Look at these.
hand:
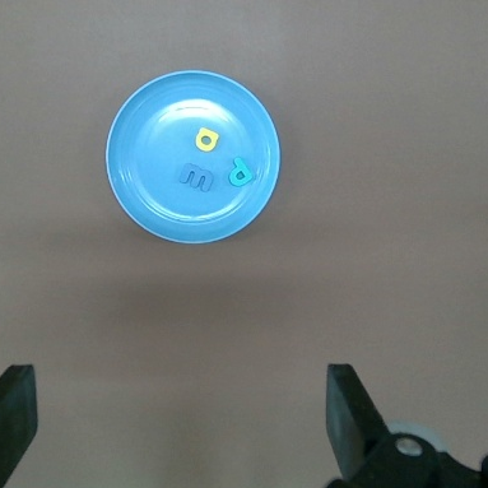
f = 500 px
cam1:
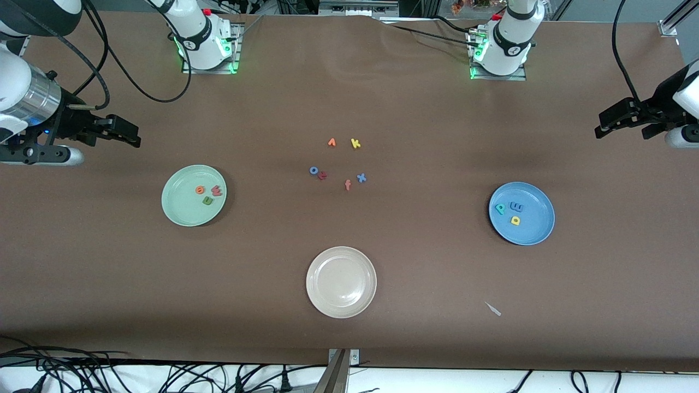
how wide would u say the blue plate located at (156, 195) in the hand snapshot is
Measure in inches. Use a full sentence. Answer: The estimated width of the blue plate located at (156, 195) in the hand snapshot is 7.8 in.
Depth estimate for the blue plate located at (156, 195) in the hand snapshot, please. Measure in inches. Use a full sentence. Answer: The blue plate located at (156, 195) in the hand snapshot lies at roughly 22.9 in from the camera.
